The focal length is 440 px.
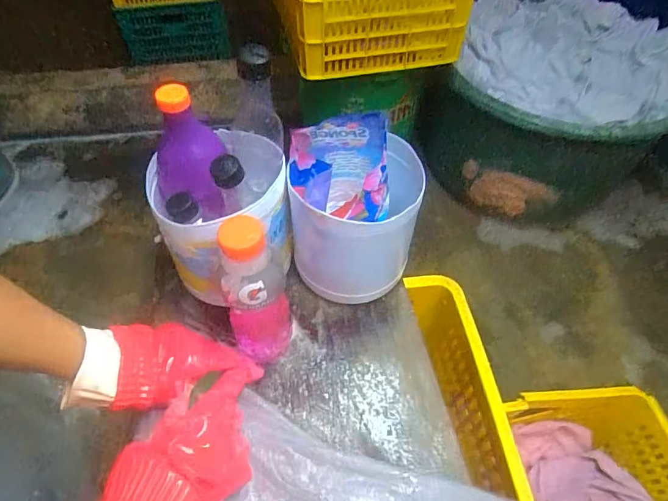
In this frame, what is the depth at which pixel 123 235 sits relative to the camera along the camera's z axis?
150.5 centimetres

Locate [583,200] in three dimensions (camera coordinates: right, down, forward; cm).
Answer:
(75.8, -15.3, 134.7)

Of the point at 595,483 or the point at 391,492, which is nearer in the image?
the point at 391,492

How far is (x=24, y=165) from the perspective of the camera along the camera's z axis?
1.586 metres

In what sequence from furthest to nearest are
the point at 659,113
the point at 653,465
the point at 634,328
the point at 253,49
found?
1. the point at 253,49
2. the point at 634,328
3. the point at 659,113
4. the point at 653,465

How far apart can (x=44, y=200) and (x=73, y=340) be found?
139.5 cm

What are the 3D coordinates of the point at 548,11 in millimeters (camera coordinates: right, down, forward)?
(676, -754, 1396)

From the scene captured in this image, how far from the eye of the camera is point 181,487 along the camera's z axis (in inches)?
15.12

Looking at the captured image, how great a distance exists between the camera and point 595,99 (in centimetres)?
112.5

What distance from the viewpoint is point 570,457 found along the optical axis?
0.887m

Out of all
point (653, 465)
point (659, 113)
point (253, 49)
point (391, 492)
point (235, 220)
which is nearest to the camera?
point (235, 220)

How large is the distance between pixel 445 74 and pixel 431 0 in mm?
236

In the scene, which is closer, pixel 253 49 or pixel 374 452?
pixel 374 452

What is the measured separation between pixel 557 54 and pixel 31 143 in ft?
5.885

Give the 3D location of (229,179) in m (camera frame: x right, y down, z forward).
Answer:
(-0.099, -0.067, 0.418)

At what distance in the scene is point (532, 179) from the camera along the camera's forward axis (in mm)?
1258

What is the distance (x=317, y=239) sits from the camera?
1.569ft

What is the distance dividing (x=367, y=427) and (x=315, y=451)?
64mm

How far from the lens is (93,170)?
173.2 cm

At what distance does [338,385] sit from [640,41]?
141.7 centimetres

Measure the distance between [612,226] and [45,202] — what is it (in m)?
1.939

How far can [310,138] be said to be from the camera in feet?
1.681

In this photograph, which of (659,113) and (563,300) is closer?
(659,113)
